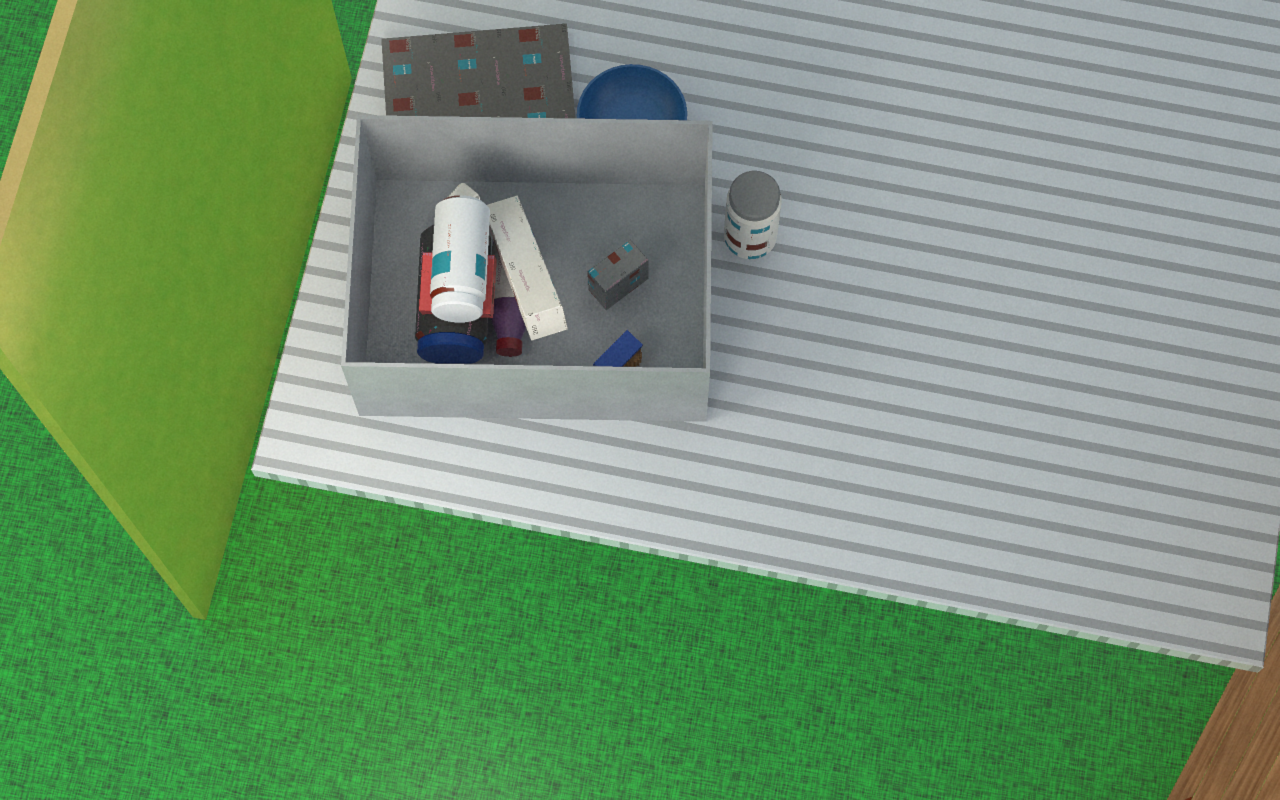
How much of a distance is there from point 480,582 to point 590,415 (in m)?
0.904

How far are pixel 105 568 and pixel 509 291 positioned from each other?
113.6 centimetres

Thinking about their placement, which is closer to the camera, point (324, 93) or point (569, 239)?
point (569, 239)

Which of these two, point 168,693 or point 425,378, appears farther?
point 168,693

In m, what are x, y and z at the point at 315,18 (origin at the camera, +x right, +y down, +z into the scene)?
(-0.482, -0.566, 3.478)

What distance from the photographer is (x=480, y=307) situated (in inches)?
101.95

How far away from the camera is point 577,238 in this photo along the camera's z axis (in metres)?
2.769

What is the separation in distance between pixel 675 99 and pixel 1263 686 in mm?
1175

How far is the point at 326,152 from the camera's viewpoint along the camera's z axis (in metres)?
3.723

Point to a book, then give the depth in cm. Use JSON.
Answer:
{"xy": [480, 74], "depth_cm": 282.9}

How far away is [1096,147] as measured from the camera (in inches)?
110.57

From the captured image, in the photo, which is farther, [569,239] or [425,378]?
[569,239]

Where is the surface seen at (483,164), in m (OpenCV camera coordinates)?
(-0.183, -0.276, 2.746)

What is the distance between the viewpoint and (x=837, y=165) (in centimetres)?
280.2

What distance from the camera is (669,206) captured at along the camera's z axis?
109.52 inches

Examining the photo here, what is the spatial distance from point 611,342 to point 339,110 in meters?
1.194

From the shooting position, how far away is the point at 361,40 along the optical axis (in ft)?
12.554

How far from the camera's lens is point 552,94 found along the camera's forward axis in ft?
9.252

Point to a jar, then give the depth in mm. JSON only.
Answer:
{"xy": [459, 258], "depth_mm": 2588}
